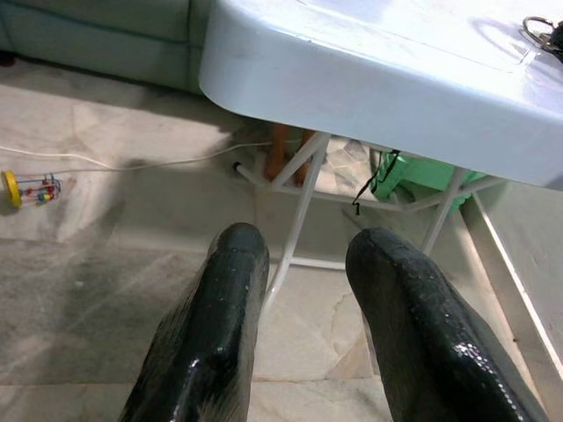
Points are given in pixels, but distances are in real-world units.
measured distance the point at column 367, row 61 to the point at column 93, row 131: 1064 millimetres.
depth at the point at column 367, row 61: 171 millimetres.
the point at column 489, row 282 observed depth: 1165 millimetres.
